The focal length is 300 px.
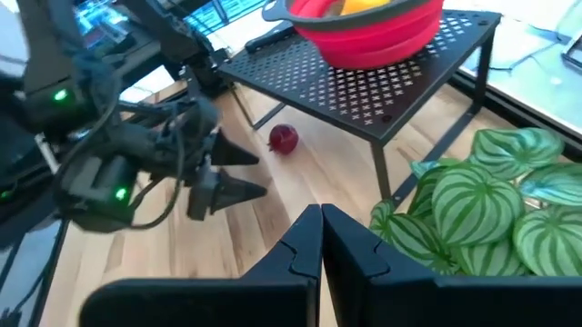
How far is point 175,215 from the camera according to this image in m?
0.49

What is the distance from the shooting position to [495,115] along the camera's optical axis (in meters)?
0.41

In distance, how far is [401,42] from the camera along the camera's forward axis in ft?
0.95

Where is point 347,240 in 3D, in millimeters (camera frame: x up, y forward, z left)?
(-20, 76, -13)

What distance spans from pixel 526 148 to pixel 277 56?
330 millimetres

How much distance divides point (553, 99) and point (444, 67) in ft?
5.04

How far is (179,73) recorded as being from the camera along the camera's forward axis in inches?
33.01

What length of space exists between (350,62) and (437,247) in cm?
20.3

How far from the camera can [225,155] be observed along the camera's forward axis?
0.45 metres

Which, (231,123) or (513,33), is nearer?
(231,123)

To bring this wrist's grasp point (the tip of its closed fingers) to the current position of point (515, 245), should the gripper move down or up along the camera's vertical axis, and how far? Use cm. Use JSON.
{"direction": "down", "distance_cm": 3.6}

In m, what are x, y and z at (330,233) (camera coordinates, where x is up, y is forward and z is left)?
(-0.020, 0.084, -0.009)

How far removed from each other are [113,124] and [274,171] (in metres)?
0.23

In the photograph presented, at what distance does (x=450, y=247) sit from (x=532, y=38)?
208.7cm

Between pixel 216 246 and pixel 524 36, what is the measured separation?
7.029 feet

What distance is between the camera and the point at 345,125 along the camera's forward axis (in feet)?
0.96

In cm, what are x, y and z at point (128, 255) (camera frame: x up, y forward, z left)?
(-14.5, 46.3, 26.7)

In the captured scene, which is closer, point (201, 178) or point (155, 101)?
point (201, 178)

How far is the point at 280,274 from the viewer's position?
5.9 cm

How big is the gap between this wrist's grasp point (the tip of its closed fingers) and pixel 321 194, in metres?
0.31

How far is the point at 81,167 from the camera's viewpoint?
0.987 ft

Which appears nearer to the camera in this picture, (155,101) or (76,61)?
(76,61)

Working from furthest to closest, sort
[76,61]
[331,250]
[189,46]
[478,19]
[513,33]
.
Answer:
1. [513,33]
2. [189,46]
3. [478,19]
4. [76,61]
5. [331,250]

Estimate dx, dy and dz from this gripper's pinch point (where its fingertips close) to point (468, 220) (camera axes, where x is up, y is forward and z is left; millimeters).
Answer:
(-21, 97, -110)

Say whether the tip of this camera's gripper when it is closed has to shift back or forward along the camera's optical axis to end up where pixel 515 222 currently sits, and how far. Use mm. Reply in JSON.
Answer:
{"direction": "forward", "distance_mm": 82}

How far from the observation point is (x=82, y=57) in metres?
0.31

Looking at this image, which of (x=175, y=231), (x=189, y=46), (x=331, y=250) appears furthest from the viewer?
(x=189, y=46)
